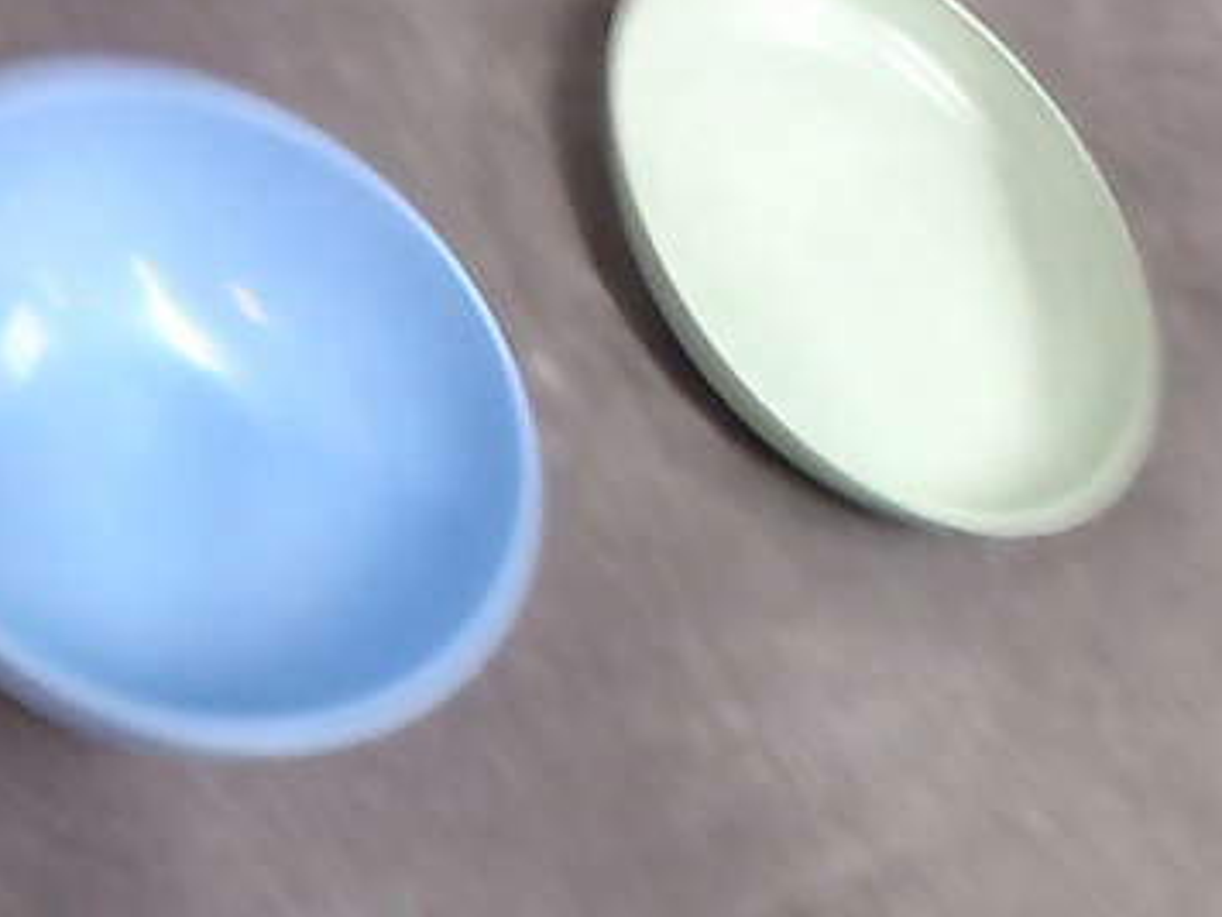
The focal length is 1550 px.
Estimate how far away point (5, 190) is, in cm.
30.1
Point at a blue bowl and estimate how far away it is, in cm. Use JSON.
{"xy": [173, 410], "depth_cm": 33.7}
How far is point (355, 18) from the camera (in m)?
0.415
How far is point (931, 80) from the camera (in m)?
0.516
